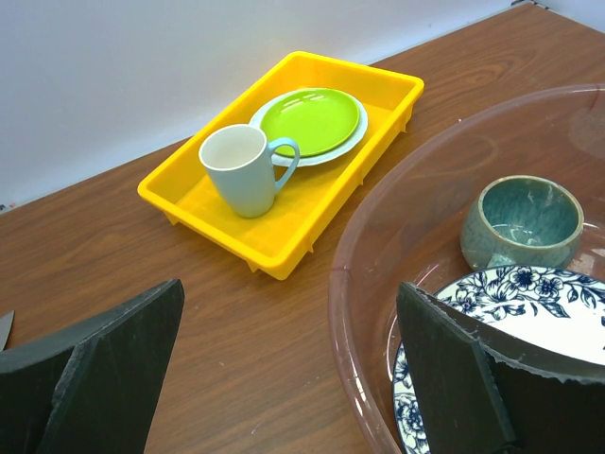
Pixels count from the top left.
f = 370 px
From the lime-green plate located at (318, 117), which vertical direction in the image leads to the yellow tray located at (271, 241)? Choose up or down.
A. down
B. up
A. down
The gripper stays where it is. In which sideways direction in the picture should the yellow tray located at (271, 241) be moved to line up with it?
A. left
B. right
B. right
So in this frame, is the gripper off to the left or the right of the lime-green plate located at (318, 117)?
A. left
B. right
A. left
